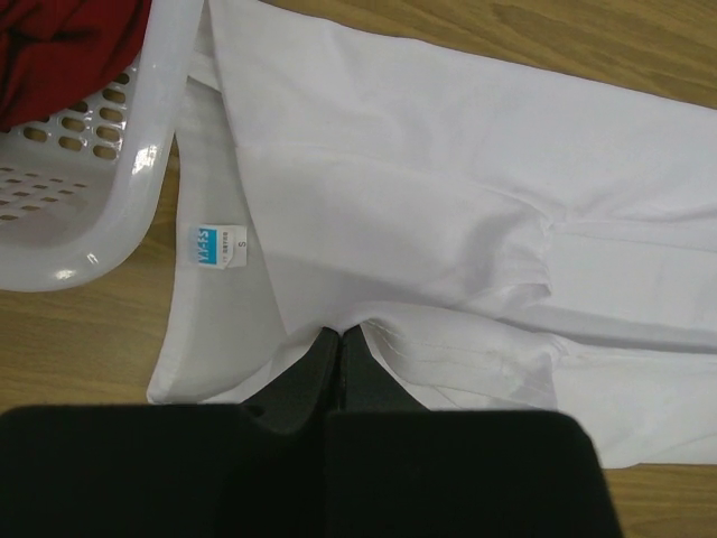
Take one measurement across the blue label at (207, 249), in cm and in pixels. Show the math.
Real size: about 1.9 cm
Opposite edges: (207, 229), (207, 263)
Size in the image = 263 - 229 = 34 px
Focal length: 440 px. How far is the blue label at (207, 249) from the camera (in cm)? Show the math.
Depth = focal length * real size / size in the image = 440 * 1.9 / 34 = 24.6 cm
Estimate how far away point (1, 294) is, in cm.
22.9
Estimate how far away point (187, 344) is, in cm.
25.1
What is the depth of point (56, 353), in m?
0.24
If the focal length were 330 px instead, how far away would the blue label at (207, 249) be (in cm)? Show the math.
Depth = focal length * real size / size in the image = 330 * 1.9 / 34 = 18.4 cm
